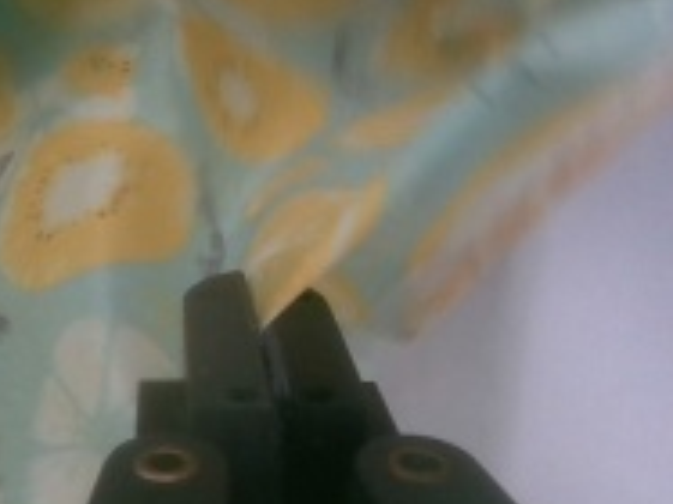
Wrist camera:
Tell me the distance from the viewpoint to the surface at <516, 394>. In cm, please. 19.6 cm
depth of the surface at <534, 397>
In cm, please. 19.8 cm
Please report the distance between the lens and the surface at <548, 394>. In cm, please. 20.0 cm
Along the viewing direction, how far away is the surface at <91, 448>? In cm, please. 13.8 cm
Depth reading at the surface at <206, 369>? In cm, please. 8.7 cm
